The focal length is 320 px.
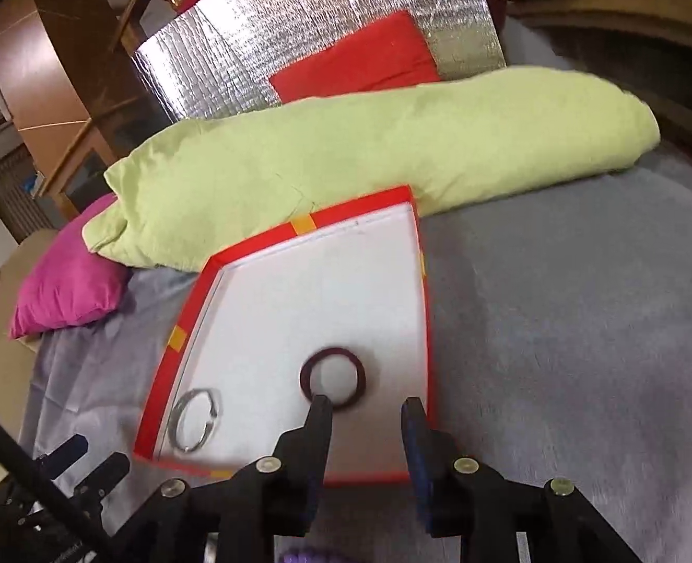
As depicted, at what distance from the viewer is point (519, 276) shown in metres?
0.215

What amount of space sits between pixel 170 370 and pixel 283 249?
0.185 meters

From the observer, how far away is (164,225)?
0.381m

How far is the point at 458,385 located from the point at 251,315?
208 millimetres

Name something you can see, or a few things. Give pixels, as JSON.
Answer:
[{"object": "silver bangle", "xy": [195, 418]}, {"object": "dark maroon ring band", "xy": [332, 375]}]

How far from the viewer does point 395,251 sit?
28.1 centimetres

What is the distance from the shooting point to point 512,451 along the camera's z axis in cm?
13.3

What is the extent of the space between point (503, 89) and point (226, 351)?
39.1 cm

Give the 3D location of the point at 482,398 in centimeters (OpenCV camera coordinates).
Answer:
(7.8, 6.5, 16.2)

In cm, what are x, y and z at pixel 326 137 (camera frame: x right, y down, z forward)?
(-2.3, -15.6, 32.3)

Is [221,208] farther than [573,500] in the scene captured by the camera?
Yes

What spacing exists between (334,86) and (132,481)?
0.856 meters

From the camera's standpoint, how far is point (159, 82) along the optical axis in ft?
2.476

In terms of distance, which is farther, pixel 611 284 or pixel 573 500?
pixel 611 284

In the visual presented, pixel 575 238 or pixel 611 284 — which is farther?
pixel 575 238

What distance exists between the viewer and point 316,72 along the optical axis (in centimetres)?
70.0

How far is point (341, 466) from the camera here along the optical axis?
0.163 m

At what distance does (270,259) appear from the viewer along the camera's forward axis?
36.7 centimetres
